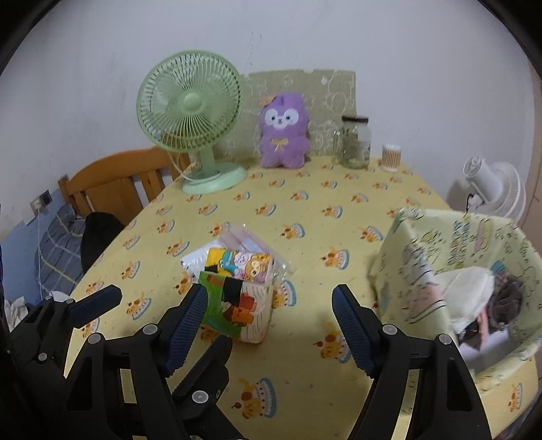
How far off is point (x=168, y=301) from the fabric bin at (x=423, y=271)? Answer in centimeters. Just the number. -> 25.9
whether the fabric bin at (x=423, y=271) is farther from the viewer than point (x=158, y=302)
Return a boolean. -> false
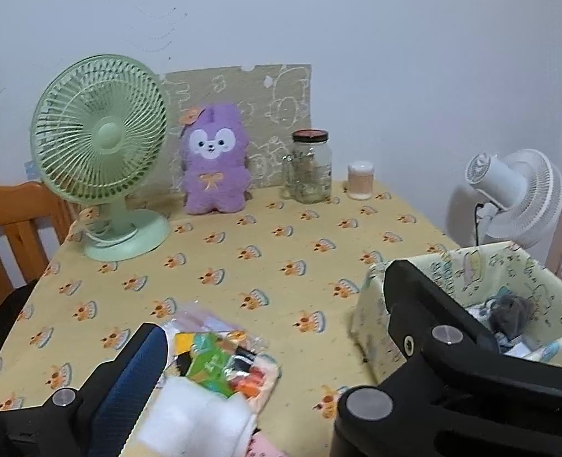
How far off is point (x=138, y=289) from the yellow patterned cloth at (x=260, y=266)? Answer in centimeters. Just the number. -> 18.3
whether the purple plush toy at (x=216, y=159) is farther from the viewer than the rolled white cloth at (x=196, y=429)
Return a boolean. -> true
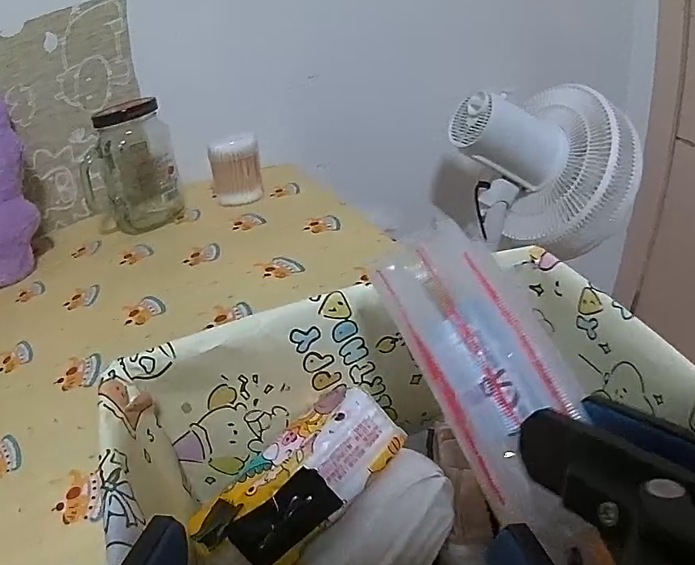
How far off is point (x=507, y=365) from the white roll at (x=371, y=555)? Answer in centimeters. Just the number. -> 6.9
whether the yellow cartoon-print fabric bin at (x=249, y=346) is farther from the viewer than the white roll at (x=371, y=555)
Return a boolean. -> true
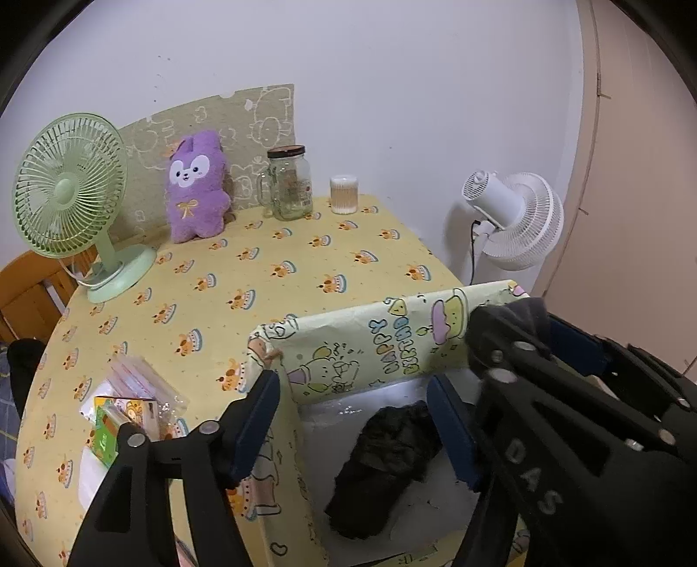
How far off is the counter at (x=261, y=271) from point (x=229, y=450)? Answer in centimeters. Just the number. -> 32.8
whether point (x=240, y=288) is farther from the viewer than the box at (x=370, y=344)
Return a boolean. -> true
